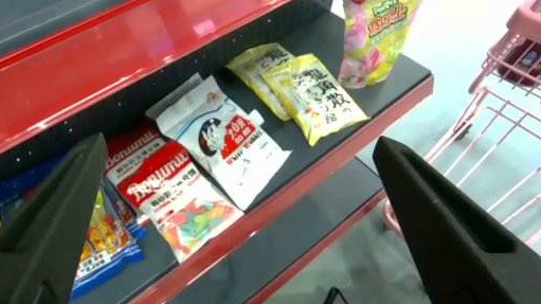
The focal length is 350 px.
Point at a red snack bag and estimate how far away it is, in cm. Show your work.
Position in the image: (168, 189)
Opposite edges: (145, 160), (211, 237)
Size in the image = sqrt((211 - 145)**2 + (237 - 160)**2) = 101 px
True size ~ 16.5 cm
Distance from the camera = focal length * true size / size in the image = 350 * 16.5 / 101 = 57.2 cm
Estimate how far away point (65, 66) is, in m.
0.18
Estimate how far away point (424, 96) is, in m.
0.73
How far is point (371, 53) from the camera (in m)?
0.64
